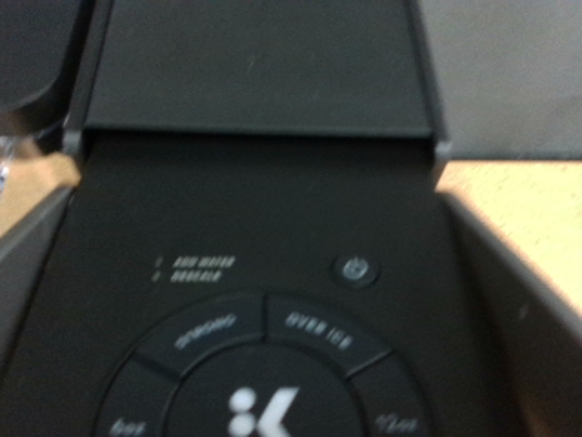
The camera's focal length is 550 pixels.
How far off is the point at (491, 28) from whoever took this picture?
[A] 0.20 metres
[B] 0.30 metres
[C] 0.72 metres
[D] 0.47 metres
[D] 0.47 metres
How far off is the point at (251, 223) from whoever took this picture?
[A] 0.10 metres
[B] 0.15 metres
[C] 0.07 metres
[B] 0.15 metres
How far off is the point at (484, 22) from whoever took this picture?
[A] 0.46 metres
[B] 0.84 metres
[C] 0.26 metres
[A] 0.46 metres
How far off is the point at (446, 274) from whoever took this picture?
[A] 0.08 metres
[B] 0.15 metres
[B] 0.15 metres
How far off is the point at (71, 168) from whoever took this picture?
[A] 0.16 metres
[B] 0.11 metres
[A] 0.16 metres
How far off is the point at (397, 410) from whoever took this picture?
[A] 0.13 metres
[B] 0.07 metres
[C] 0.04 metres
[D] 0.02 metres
[A] 0.13 metres
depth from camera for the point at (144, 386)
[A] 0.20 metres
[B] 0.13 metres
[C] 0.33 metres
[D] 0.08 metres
[B] 0.13 metres
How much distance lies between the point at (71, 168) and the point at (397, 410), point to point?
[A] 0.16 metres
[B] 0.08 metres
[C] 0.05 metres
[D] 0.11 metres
[D] 0.11 metres
